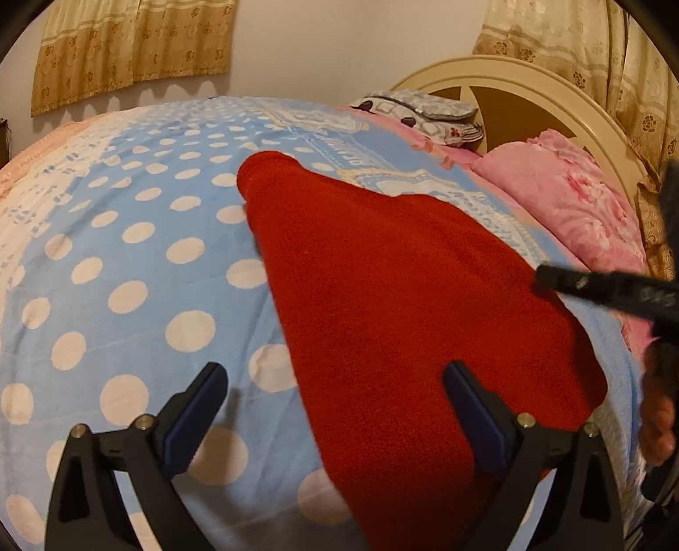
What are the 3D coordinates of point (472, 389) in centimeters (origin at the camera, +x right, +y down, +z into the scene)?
(4.9, 4.1, 8.3)

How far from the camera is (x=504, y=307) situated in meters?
0.140

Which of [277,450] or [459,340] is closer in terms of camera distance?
[277,450]

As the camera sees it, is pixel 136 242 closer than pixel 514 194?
Yes

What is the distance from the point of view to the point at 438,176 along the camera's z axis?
0.458 metres

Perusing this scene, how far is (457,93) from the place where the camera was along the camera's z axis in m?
1.007

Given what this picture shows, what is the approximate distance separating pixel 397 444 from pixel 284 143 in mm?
436

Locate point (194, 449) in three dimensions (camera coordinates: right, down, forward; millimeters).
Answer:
(-49, 58, 67)

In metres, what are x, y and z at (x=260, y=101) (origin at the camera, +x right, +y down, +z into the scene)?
(-0.293, -0.663, 0.831)

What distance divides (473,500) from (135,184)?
380mm

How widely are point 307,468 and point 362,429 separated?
0.036 meters

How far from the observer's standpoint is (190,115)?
1.737 ft

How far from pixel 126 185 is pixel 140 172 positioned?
0.131 ft

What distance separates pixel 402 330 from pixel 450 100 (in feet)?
4.373

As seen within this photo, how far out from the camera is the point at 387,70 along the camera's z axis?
135.6 cm

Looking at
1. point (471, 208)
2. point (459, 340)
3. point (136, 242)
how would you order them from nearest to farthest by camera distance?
1. point (459, 340)
2. point (136, 242)
3. point (471, 208)

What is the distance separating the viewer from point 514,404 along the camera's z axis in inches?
3.84

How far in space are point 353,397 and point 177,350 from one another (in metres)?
0.097

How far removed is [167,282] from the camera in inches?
6.02

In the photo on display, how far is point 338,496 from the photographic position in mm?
89

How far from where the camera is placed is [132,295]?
0.450ft

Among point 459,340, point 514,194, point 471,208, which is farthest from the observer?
point 514,194

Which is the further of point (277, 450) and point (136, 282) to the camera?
point (136, 282)
